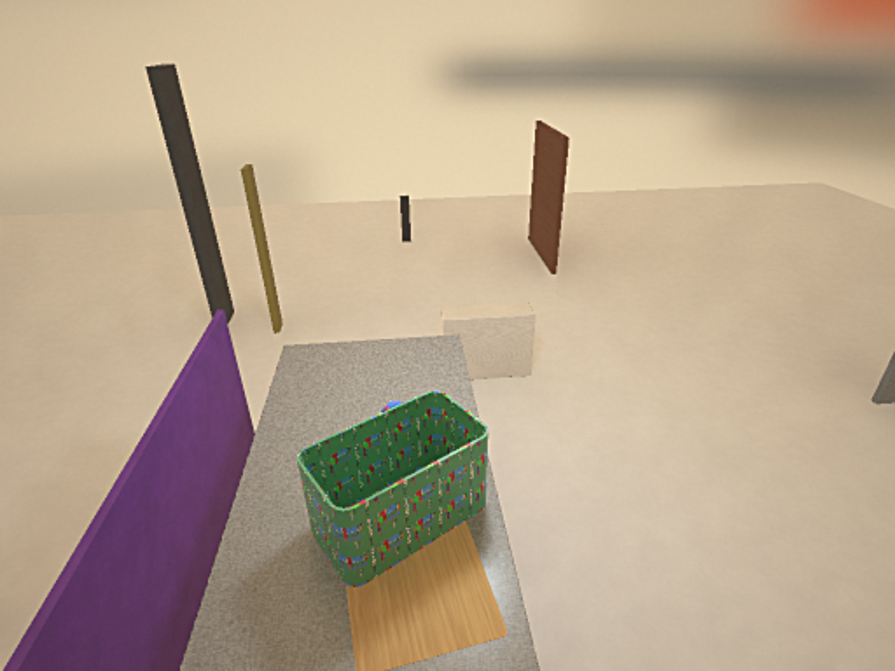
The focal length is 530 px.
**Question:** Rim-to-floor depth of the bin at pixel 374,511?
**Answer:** 18.9 cm

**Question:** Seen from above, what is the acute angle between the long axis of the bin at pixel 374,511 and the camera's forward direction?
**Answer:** 53°

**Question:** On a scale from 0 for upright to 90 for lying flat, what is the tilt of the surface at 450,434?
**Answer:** 0°

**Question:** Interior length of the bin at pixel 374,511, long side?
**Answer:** 32.0 cm

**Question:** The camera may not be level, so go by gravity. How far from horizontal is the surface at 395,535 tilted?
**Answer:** 90°

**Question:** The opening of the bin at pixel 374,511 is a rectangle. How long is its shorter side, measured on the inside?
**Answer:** 17.4 cm

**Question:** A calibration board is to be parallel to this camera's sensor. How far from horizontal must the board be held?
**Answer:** 60°

